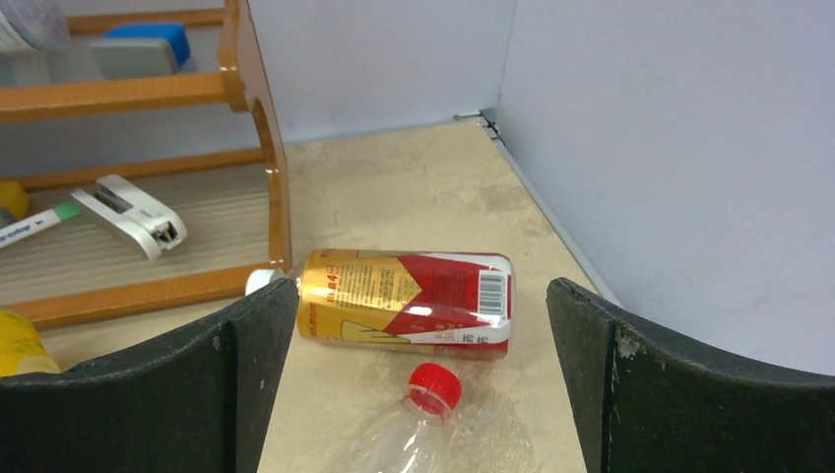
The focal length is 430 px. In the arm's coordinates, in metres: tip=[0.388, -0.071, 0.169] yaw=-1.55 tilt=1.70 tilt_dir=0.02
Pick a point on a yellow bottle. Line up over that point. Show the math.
Yellow bottle: pixel (25, 357)
Where the gripper would land: (423, 442)
Gap right in the picture ≈ -0.226 m
Gap up in the picture ≈ 0.030 m
Picture right, in the arm's axes = (cos(yaw), sin(yaw)) = (cos(-1.55), sin(-1.55)) = (0.021, -1.000)
Picture up, in the arm's axes = (-sin(yaw), cos(yaw)) = (1.000, 0.021)
Move = gap right · picture right + gap up · picture up = -0.226 · (0.021, -1.000) + 0.030 · (1.000, 0.021) = (0.025, 0.227) m
Goal = tip + move = (0.388, -0.071) + (0.025, 0.227) = (0.413, 0.156) m
Length of the move = √(0.025² + 0.227²) = 0.228 m
Already lined up (within 0.02 m)? 0.228 ≥ 0.02, so no
